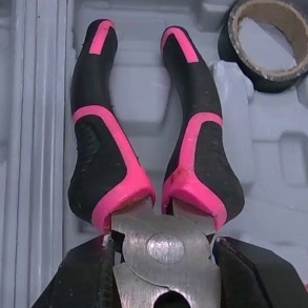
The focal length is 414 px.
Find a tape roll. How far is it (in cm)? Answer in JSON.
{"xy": [238, 55], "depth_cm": 16.8}
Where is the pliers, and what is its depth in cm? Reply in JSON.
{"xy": [100, 160], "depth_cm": 11.2}
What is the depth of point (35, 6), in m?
0.160
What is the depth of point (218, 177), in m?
0.112
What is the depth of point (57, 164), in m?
0.151
